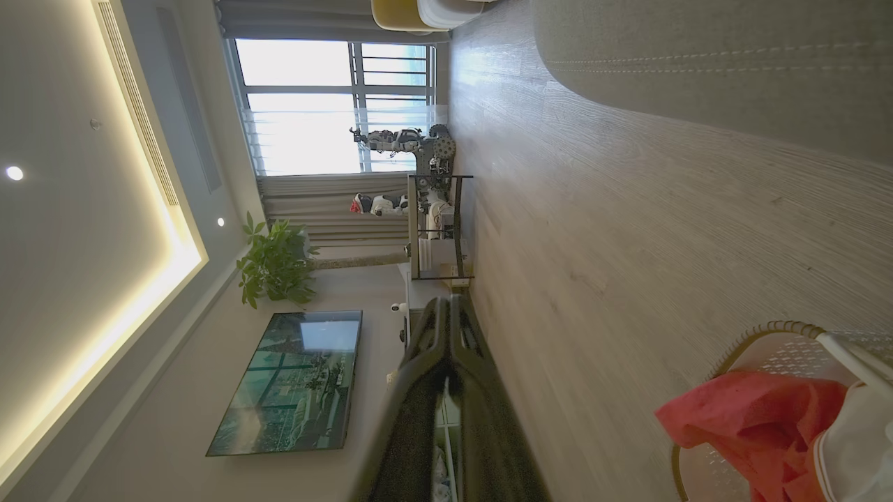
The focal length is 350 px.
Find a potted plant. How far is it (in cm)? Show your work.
Pixel: (275, 261)
Edges: (271, 224), (277, 300)
Size in pixels = √((277 - 271)² + (300 - 224)²) = 76 px
Real size ≈ 80.0 cm
Depth = focal length · real size / size in pixels = 350 · 80.0 / 76 = 368.4 cm
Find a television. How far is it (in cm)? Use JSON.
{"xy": [293, 380], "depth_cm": 260.9}
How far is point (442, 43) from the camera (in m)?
3.37
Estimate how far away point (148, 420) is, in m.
2.43
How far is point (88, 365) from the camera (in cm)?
237.1
